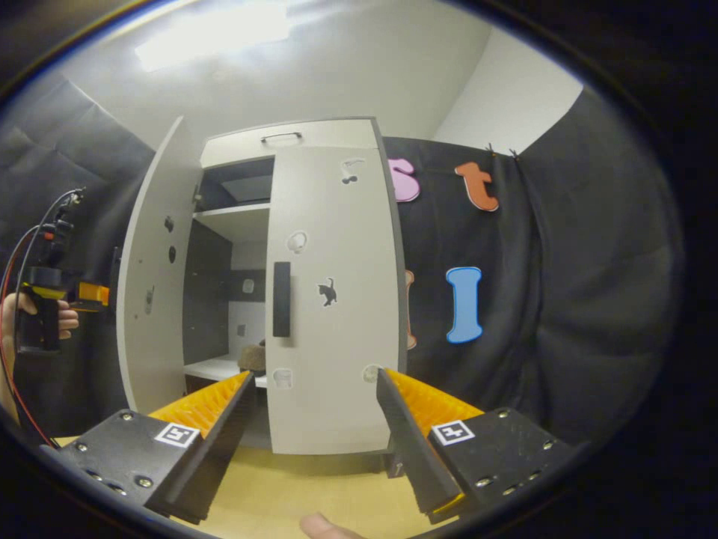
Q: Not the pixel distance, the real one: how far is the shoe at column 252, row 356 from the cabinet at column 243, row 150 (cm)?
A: 62.6 centimetres
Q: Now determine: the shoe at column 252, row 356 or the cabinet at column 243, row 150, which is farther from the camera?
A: the cabinet
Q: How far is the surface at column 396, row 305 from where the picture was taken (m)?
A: 0.463 metres
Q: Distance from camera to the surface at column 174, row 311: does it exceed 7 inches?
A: yes
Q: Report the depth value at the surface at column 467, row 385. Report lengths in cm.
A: 80.0 centimetres
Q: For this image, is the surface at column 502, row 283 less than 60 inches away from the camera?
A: yes
